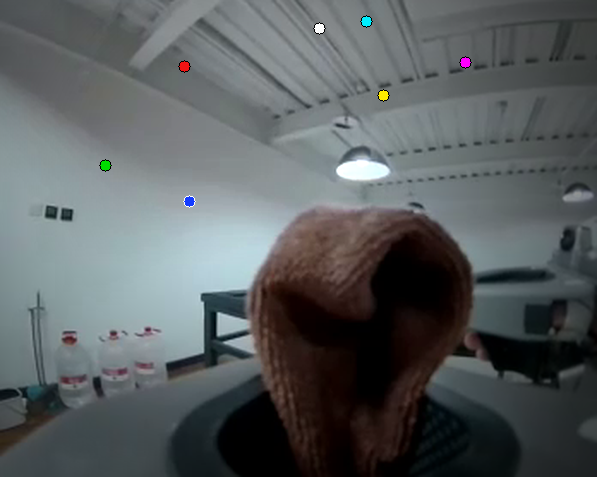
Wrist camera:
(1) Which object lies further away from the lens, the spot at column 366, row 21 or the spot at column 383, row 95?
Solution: The more distant is the spot at column 383, row 95.
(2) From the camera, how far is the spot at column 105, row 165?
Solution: About 1.62m.
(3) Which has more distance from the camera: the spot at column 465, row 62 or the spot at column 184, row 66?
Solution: That's the spot at column 184, row 66.
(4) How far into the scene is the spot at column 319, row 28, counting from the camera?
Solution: Close to 1.55m.
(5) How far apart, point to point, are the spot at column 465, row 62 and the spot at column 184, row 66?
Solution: Best guess: 2.42m.
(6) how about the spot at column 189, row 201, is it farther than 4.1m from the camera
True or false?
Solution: False
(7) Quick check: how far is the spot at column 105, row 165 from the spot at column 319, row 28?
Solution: Around 1.80m.
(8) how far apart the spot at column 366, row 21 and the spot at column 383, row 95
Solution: Straight line: 0.81m.
